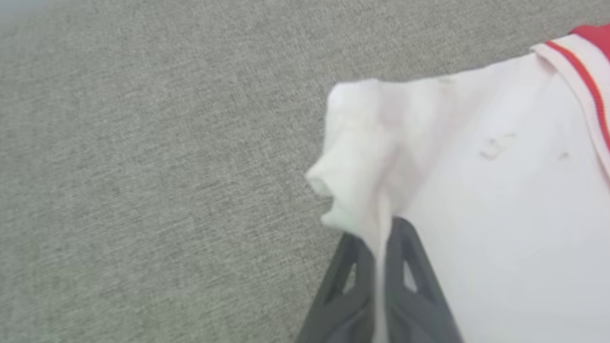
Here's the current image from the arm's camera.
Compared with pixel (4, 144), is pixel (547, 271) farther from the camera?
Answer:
Nope
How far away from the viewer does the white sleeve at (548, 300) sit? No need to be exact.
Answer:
11 cm
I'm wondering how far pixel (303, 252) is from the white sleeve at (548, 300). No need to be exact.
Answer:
7 cm
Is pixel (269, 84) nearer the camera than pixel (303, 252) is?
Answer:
Nope
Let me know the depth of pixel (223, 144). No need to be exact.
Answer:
17 cm
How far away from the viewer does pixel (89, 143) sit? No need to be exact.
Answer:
18 cm
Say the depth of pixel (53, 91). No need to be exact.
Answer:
20 cm
